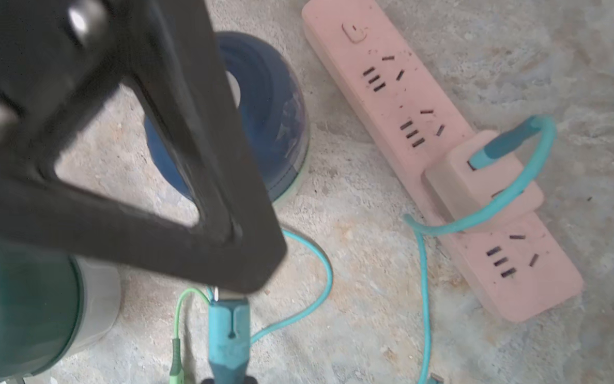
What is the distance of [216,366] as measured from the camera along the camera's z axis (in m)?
0.080

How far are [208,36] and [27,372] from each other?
0.224 meters

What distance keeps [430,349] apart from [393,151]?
12.2 cm

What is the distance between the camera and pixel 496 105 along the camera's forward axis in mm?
276

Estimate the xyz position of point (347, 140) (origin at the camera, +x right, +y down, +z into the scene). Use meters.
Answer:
(0.026, -0.035, 0.274)

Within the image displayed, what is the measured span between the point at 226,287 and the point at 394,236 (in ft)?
0.632

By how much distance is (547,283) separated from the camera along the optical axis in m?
0.229

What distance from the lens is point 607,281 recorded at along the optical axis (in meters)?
0.255

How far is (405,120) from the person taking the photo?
246 millimetres

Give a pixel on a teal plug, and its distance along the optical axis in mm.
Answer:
[227,334], 80 mm

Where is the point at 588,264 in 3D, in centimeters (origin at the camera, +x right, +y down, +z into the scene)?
(16.5, 4.1, 25.7)

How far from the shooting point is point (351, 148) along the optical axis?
0.273 metres

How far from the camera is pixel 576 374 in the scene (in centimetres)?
24.7

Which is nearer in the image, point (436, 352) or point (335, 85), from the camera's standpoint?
point (436, 352)

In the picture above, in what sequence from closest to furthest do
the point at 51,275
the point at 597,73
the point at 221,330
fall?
the point at 221,330 → the point at 51,275 → the point at 597,73

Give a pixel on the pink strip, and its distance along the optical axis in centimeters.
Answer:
[415, 123], 24.5 centimeters

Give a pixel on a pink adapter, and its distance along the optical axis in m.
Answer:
(479, 177), 0.189 m

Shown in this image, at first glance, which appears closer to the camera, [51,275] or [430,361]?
[51,275]

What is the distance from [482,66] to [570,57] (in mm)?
50

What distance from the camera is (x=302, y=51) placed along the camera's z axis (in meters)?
0.288
